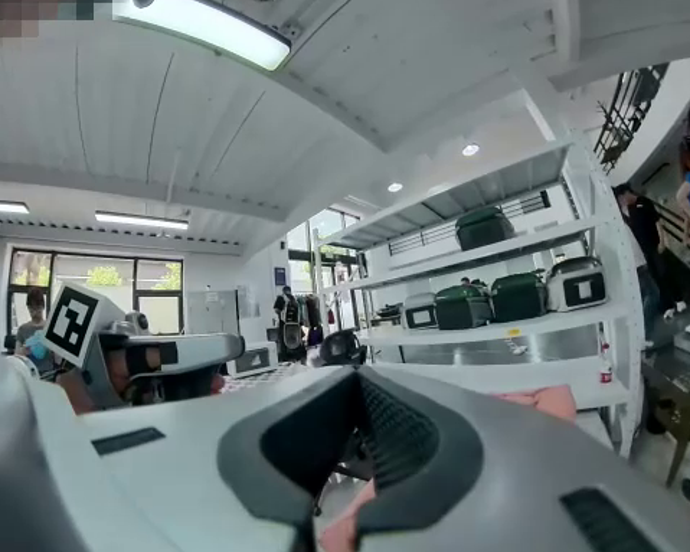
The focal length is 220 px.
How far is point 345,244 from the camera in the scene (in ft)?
6.560

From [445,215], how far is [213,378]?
1.747m

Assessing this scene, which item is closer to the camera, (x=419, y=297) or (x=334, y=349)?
(x=334, y=349)

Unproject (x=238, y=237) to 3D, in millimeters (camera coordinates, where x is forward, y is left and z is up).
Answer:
(4187, 2187, 771)

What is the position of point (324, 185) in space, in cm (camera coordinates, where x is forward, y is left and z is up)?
(253.5, 25.9, 111.5)

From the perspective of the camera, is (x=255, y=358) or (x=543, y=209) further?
(x=543, y=209)

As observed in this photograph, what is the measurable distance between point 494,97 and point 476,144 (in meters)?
4.018

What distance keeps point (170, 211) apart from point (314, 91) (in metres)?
2.718

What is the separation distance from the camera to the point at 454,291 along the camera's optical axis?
1.178 m

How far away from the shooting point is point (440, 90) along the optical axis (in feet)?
4.376

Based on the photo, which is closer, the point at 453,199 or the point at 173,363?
the point at 173,363

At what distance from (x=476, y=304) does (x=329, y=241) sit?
47.39 inches

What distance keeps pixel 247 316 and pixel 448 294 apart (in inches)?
161.17

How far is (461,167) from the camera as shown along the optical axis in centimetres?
467.3

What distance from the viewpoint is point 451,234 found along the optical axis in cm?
592.8

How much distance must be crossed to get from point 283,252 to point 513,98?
16.856 feet

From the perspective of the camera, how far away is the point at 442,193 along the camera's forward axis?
1152 mm

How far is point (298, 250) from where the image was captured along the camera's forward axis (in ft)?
18.262

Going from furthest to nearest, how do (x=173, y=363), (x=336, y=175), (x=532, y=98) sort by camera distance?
(x=336, y=175) > (x=532, y=98) > (x=173, y=363)

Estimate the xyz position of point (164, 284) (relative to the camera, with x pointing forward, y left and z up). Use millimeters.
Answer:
(3648, 3541, -218)

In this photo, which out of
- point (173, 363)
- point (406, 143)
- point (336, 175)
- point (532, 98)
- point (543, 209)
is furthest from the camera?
point (543, 209)

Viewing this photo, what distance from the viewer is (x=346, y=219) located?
6.539m

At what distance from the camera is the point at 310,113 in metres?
1.378
